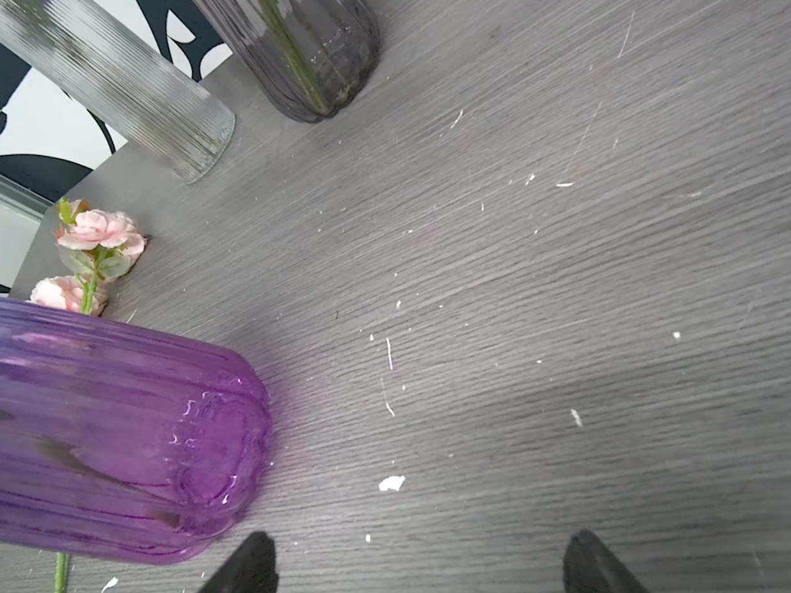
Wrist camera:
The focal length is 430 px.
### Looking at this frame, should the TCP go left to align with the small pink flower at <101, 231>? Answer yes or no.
yes

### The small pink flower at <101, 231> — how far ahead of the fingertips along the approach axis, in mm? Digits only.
323

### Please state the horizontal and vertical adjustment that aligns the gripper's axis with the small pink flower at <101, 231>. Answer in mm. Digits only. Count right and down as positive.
(-301, 31)

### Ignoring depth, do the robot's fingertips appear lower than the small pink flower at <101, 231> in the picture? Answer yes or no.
yes

